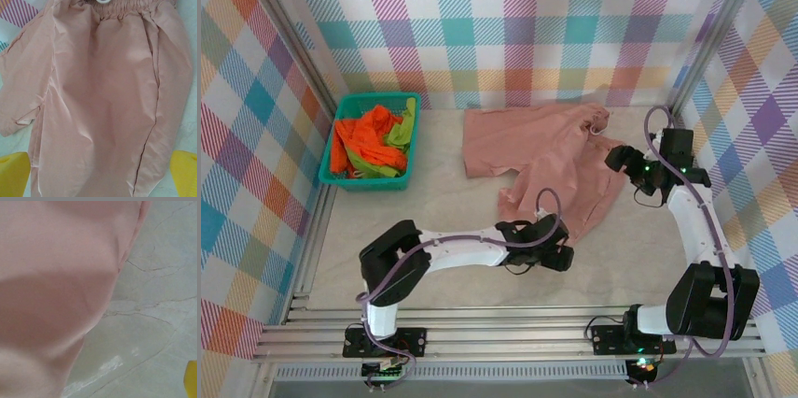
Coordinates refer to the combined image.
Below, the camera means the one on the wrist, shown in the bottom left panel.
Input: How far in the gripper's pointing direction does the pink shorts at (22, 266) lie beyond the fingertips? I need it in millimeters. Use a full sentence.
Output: Moving straight along its axis, the tool tip reaches the level of the pink shorts at (22, 266) after 48mm.
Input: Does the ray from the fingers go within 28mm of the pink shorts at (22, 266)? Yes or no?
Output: no
